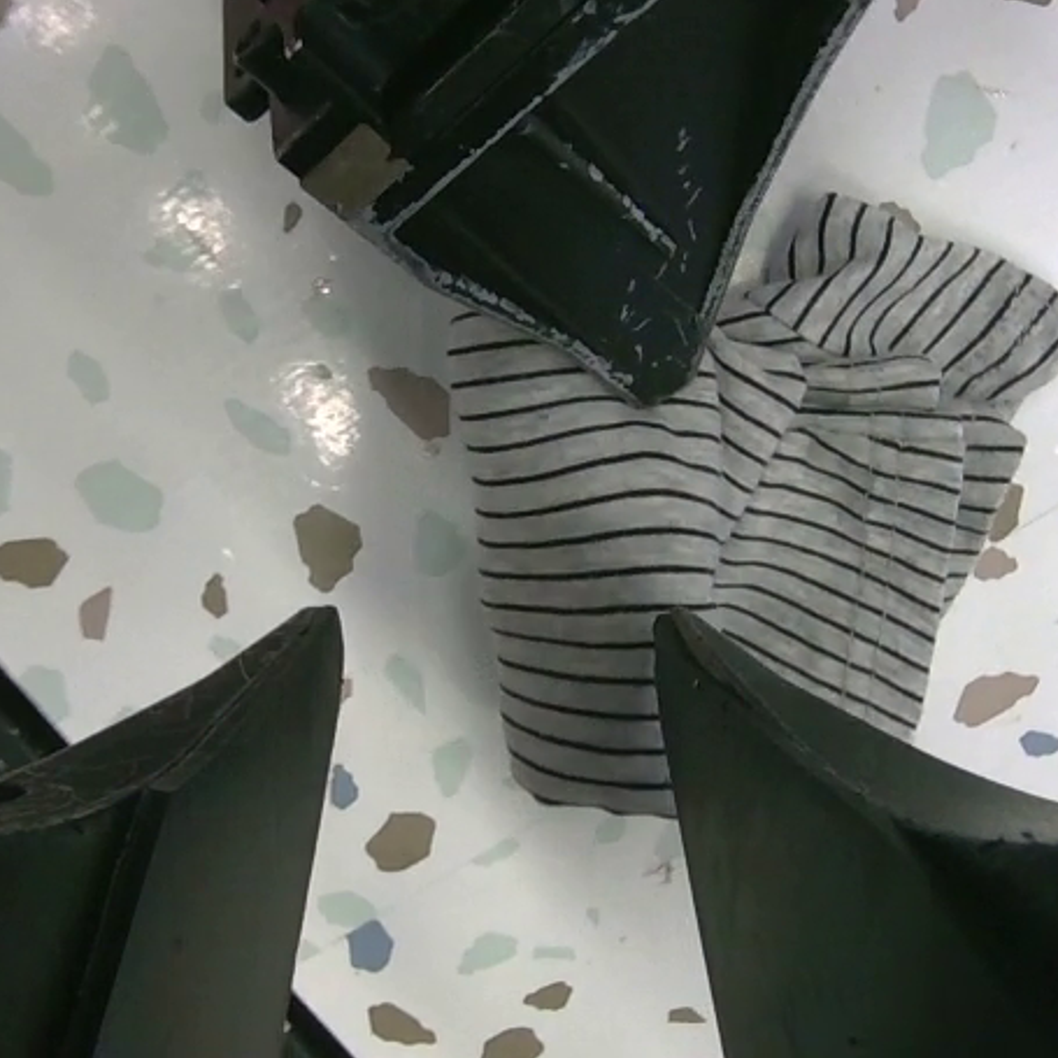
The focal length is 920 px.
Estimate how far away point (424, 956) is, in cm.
23.4
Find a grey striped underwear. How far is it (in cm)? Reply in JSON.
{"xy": [805, 501], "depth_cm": 18.5}
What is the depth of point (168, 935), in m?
0.075
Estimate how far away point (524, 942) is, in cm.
23.4
